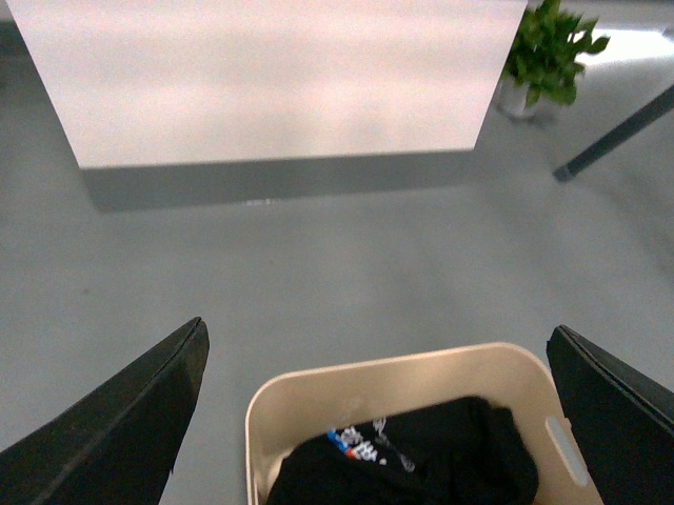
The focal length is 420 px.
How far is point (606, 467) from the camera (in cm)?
8.2
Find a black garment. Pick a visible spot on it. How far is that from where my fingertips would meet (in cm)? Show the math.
Where the fingertips would meet: at (379, 334), depth ≈ 10.2 cm
Black garment: at (457, 451), depth ≈ 58.2 cm
Forward = object depth − fingertip depth = 58.2 − 10.2 = 48.0 cm
Right of the fingertips ≈ 15.8 cm
Down from the fingertips ≈ 25.1 cm
Total distance = √(forward² + right² + down²) = √(48.0² + 15.8² + 25.1²) = 56.4 cm
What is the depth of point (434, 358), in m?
0.507
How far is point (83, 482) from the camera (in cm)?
6.0
